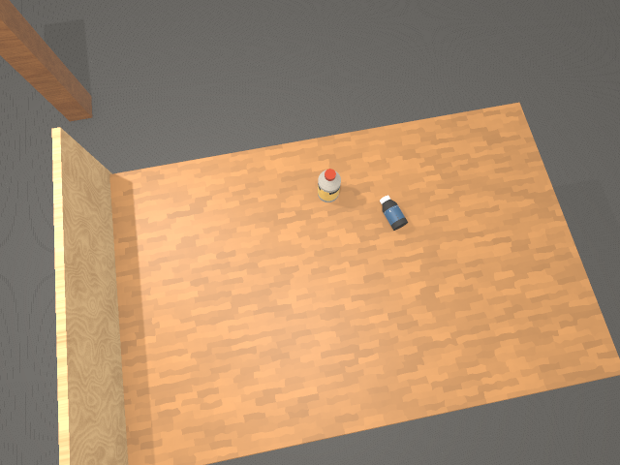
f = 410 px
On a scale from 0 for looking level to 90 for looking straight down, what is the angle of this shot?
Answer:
74°
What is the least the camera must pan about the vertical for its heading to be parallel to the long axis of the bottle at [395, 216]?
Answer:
27°
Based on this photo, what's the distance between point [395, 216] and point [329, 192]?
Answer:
19.6 cm
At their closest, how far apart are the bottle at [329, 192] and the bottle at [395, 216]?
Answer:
11.9 cm
